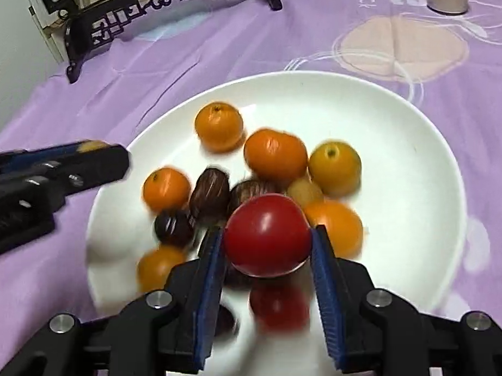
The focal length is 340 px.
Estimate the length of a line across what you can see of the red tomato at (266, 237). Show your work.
Real size ≈ 2.9 cm
Endpoints: (250, 199), (282, 274)
Size in pixels = √((282 - 250)² + (274 - 199)²) = 82 px
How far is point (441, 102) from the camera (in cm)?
27.4
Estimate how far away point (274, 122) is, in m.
0.288
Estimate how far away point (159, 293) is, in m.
0.079
